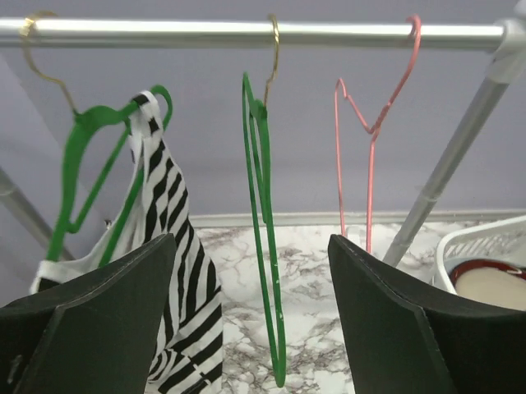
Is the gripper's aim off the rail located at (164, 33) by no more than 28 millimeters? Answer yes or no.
no

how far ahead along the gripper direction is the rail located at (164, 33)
around 153 millimeters

